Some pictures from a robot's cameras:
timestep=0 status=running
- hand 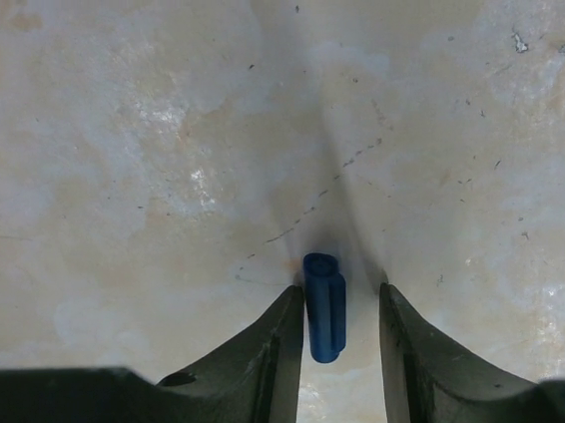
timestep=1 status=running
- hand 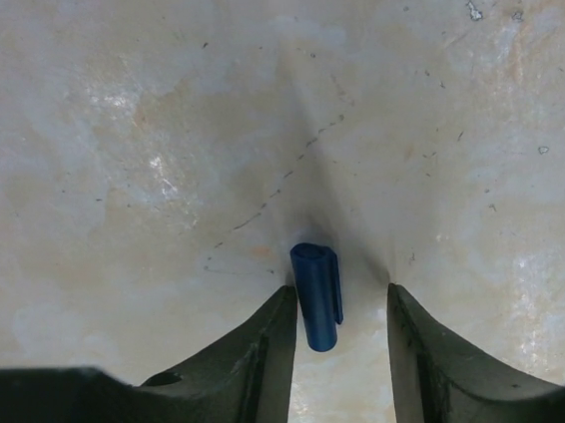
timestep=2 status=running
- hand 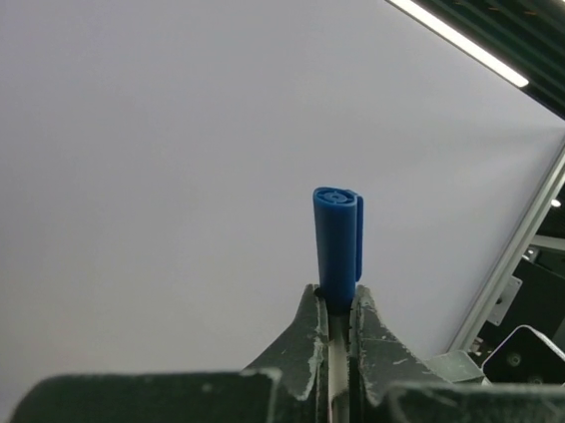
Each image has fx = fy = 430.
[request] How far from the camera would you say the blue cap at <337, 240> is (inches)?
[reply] 4.7 inches.
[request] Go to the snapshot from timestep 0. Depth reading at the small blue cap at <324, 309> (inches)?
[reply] 5.7 inches.
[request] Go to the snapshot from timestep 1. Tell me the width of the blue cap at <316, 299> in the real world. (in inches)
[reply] 0.6 inches.
